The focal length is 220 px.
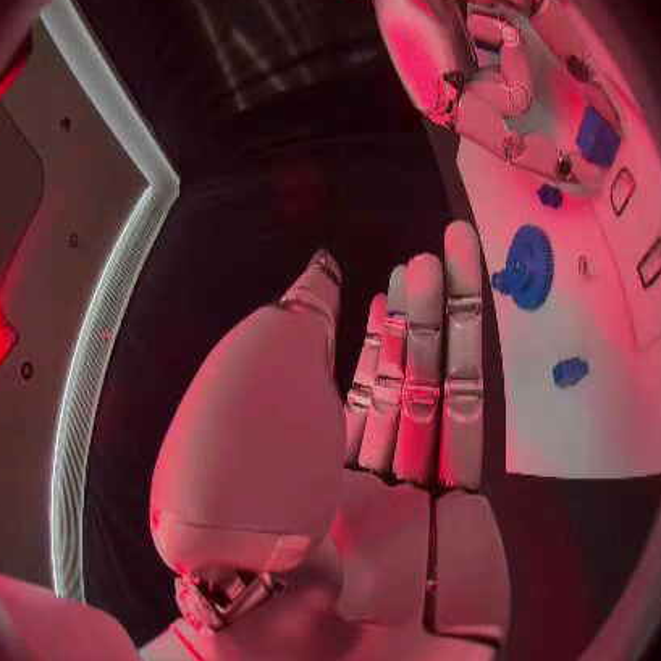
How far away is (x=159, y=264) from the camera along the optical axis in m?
0.973

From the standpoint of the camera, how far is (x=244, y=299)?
0.777 metres

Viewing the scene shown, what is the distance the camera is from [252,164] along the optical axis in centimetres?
104.4

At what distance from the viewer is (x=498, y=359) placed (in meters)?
0.226

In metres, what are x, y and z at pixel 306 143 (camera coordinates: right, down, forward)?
(-0.117, -0.806, 1.007)

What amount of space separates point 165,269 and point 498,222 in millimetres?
1324

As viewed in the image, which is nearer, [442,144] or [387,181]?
[442,144]

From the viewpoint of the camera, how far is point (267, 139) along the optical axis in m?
1.043

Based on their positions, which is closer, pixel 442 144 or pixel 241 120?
pixel 442 144

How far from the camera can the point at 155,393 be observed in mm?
754

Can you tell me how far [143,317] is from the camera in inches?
34.88

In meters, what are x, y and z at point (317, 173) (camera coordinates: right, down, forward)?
(-0.052, -0.583, 0.917)

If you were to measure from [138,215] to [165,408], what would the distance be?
0.952 meters

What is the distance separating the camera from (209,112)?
939 mm

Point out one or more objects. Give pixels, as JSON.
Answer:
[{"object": "blue gear", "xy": [527, 264]}]

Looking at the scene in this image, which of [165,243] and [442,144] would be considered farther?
[165,243]

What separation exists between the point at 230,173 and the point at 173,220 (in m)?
0.425

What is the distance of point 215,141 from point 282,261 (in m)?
0.931
